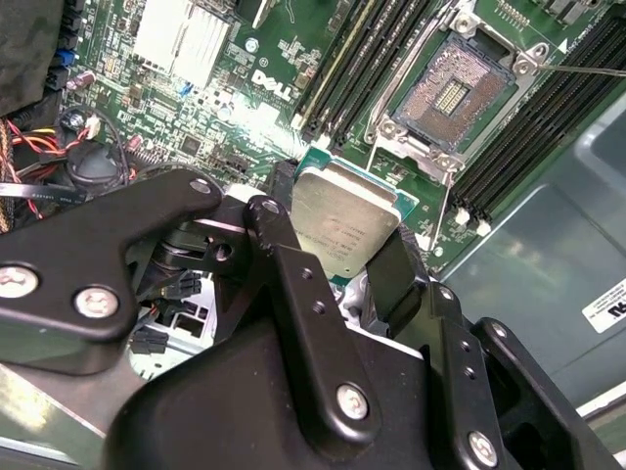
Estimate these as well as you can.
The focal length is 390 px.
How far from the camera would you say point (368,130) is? 10.0 inches
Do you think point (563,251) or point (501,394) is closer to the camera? point (501,394)
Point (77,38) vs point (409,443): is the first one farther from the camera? yes
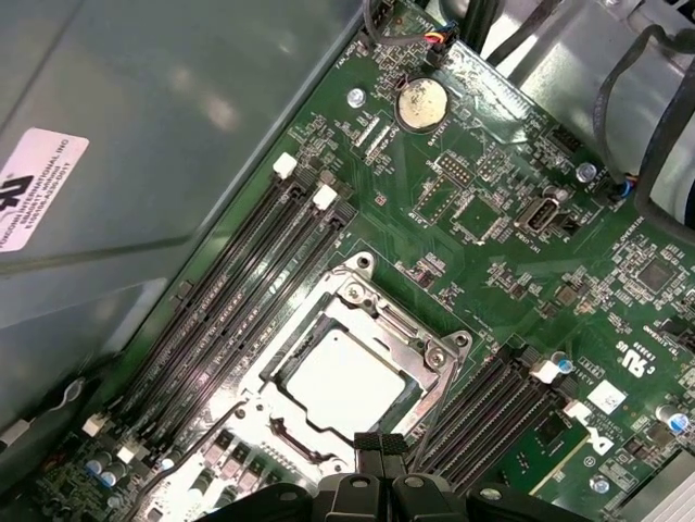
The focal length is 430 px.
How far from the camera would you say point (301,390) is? 7.6 inches
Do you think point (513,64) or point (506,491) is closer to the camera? point (506,491)
